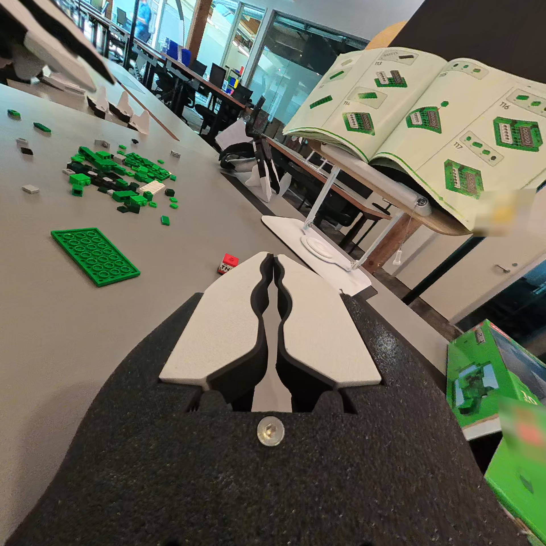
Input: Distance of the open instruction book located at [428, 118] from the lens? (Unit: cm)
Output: About 30.2 centimeters
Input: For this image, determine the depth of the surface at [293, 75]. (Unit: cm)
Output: About 443.7 centimeters
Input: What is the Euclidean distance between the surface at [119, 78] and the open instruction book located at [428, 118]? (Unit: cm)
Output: About 121.9 centimeters
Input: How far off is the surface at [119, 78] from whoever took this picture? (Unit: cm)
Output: About 94.8 centimeters
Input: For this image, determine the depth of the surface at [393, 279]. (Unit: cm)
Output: About 340.8 centimeters
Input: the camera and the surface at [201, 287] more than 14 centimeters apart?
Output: Yes
